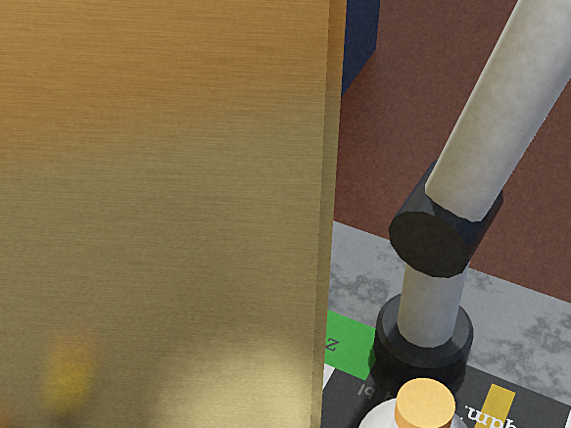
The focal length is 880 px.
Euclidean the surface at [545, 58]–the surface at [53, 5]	24.6 centimetres
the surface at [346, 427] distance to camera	61.4 centimetres
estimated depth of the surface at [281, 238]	34.7 centimetres
